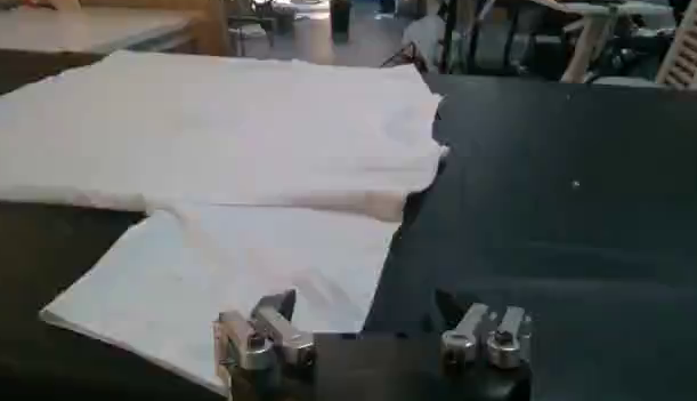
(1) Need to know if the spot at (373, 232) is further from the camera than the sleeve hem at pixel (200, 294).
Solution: yes
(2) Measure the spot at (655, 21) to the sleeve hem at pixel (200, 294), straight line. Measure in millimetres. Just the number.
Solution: 1856
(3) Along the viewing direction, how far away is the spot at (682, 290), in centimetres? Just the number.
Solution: 25
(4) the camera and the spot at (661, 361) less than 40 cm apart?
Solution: yes
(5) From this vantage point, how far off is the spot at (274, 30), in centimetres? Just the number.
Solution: 500
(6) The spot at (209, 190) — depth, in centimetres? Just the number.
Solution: 34
